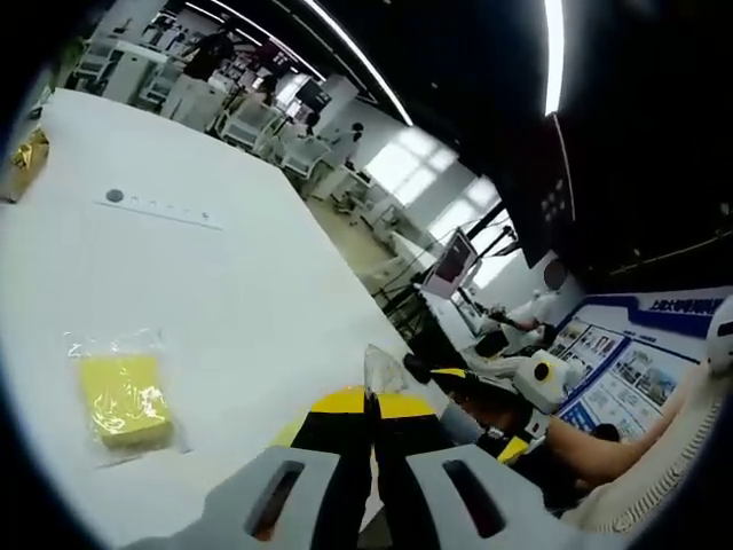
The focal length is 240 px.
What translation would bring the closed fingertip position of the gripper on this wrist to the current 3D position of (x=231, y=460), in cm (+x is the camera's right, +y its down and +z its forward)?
(-14.2, 14.1, 4.1)

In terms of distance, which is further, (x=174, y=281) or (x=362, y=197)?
(x=362, y=197)

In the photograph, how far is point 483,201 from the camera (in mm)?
4530

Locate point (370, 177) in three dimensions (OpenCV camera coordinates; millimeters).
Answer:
(-17, -2308, 5346)

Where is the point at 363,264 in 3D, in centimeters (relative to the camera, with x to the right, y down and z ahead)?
(-11.1, -17.1, 353.9)

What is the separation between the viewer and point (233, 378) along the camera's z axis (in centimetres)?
24.6

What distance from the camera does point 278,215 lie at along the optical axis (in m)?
0.676

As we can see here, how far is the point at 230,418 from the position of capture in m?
0.204

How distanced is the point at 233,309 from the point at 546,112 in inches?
94.83

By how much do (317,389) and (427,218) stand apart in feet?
16.394

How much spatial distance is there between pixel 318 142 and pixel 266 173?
2.161 m

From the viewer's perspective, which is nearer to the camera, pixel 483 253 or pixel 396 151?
pixel 483 253

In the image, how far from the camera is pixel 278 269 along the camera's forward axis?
0.492m

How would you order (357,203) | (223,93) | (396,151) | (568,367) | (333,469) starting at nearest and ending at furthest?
1. (333,469)
2. (568,367)
3. (223,93)
4. (357,203)
5. (396,151)

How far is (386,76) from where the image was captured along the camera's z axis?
143.05 inches

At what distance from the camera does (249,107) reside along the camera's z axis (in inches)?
73.75

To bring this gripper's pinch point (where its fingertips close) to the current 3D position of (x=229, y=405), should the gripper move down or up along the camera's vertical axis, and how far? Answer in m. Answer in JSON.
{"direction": "down", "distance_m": 0.099}

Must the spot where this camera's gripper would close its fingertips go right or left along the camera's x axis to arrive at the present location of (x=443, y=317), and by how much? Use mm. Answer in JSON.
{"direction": "right", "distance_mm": 243}

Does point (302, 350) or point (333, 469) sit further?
point (302, 350)

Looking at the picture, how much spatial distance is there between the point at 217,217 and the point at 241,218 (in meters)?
0.077

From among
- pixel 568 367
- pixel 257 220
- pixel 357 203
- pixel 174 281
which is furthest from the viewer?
pixel 357 203

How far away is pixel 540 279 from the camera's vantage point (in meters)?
3.888

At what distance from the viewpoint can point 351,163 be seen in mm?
4444

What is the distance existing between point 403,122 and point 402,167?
4.575ft

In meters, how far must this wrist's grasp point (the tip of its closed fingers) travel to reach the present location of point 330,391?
0.273

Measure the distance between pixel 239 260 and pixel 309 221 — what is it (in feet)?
1.481

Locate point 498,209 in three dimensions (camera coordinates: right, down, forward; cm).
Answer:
(50.4, -26.3, 83.8)
